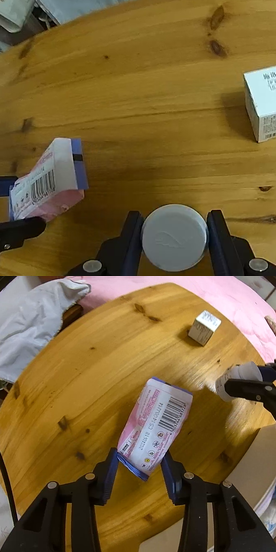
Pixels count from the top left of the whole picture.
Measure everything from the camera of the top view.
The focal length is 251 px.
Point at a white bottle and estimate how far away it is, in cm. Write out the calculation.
Pixel: (174, 244)
Edge pixels: (141, 238), (208, 238)
Apparent size = 208 - 141 = 67 px
Real size ≈ 2.4 cm
Distance from the camera = focal length * real size / apparent size = 251 * 2.4 / 67 = 9.0 cm
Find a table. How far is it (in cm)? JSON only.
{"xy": [150, 90], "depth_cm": 20.2}
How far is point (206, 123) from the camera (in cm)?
17.9
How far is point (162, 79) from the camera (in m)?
0.202
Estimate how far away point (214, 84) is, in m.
0.187
